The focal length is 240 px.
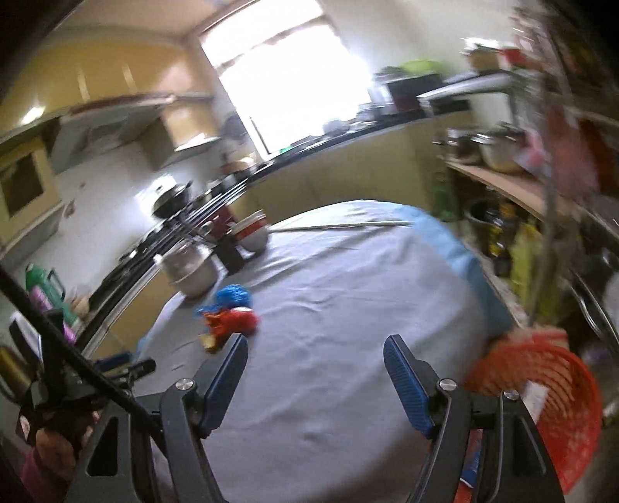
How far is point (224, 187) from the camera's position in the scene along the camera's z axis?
1.81 metres

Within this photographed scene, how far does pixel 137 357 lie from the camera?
0.51m

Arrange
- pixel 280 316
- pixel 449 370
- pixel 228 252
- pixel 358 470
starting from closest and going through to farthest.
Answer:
1. pixel 358 470
2. pixel 449 370
3. pixel 280 316
4. pixel 228 252

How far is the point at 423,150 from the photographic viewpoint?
130.6 centimetres

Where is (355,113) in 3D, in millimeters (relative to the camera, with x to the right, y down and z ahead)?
(339, -1283, 1586)

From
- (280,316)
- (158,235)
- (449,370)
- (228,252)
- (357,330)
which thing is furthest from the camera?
(158,235)

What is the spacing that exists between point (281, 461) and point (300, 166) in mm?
1621

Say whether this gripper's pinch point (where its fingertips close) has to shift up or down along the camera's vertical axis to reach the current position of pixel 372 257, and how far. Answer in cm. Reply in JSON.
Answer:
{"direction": "up", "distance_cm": 6.7}

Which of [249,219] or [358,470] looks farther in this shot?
[249,219]

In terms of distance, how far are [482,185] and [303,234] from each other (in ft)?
3.16

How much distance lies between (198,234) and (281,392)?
554mm

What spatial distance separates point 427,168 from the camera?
136.9 cm

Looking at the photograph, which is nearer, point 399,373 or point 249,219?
point 399,373

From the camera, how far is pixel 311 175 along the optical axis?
154.5cm

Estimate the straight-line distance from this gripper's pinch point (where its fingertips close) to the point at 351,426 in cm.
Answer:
15.6

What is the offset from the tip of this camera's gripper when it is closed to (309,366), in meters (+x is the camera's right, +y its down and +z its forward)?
(-0.006, 0.091, 0.177)

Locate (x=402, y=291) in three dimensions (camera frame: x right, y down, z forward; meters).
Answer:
(0.134, 0.028, 0.341)

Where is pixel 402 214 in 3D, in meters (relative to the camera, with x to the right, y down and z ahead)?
(0.215, -0.142, 0.536)

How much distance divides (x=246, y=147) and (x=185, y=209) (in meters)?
1.06

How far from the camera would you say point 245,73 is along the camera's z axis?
5.157ft

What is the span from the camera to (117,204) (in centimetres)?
109.7

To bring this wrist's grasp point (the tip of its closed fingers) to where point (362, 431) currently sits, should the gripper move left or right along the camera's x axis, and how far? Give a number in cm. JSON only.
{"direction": "right", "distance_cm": 5.0}

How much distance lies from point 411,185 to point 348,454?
1629 millimetres

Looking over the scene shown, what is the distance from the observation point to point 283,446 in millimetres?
219

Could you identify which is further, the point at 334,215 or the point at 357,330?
the point at 334,215

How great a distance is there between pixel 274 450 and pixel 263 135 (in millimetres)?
2371

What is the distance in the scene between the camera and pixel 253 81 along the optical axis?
1.62 m
